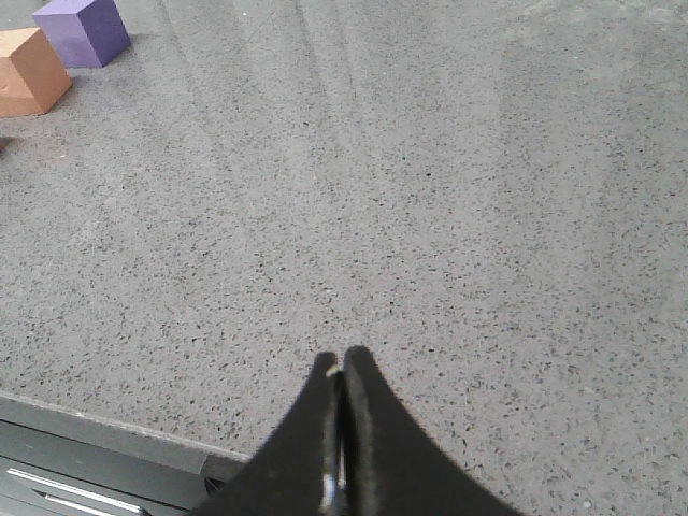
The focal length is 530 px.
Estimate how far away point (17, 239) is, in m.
0.388
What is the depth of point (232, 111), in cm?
47.7
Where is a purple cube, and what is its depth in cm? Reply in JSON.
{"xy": [84, 29], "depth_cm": 55.8}
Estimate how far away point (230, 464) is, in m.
0.250
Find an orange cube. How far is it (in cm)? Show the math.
Pixel: (34, 80)
Edge pixels: (36, 28), (36, 113)
Span in the image = 113 - 28 = 85 px
Physical span: about 8.0 cm
Depth = focal length * physical span / span in the image = 530 * 8.0 / 85 = 49.9 cm
